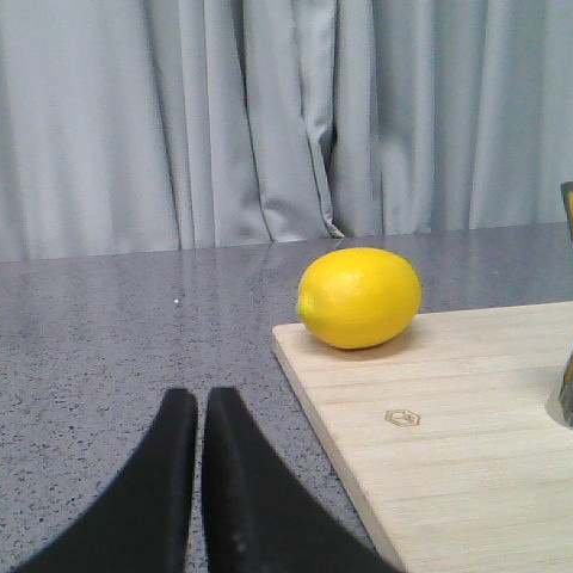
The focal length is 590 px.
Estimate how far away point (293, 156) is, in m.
0.716
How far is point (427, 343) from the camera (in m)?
0.389
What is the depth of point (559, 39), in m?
0.740
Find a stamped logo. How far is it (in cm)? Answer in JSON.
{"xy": [396, 417], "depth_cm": 30.3}
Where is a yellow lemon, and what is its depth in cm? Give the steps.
Location: (359, 295)
Endpoints: (297, 297), (420, 297)
Size in pixels = 420 − 297 = 123 px
Actual size ≈ 7.8 cm
Distance from the camera = focal length × actual size ÷ size in pixels = 590 × 7.8 ÷ 123 = 37.4 cm
